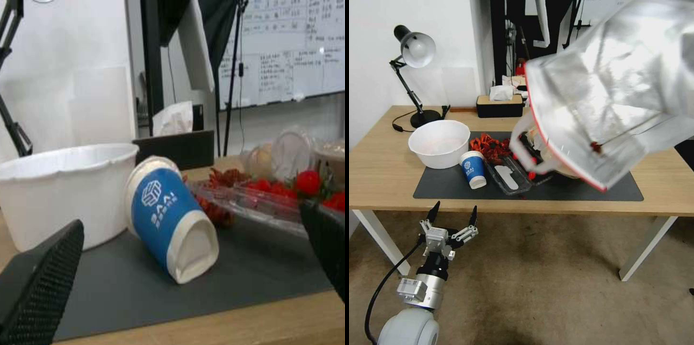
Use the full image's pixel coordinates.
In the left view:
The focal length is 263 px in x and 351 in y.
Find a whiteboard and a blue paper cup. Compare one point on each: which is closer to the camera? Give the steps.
Whiteboard: at (286, 49), depth ≈ 252.6 cm
Blue paper cup: at (172, 223), depth ≈ 26.3 cm
Comparison: 26.3 < 252.6
Closer: blue paper cup
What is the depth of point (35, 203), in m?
0.319
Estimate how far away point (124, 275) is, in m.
0.288
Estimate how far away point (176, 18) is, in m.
1.201
